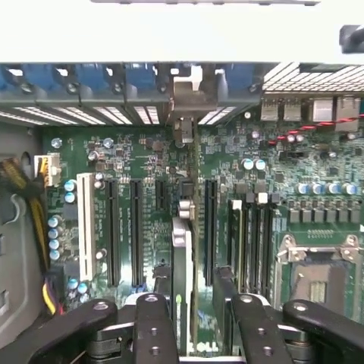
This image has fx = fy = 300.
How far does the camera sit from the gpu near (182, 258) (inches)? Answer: 6.9 in or so.
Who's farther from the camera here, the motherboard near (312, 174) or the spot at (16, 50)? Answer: Probably the motherboard near (312, 174).
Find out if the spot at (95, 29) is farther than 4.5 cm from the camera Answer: yep
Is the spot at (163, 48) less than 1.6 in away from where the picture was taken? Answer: nope
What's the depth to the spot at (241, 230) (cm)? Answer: The spot at (241, 230) sits about 24.3 cm away.
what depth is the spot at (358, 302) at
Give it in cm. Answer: 26.4 cm, roughly.
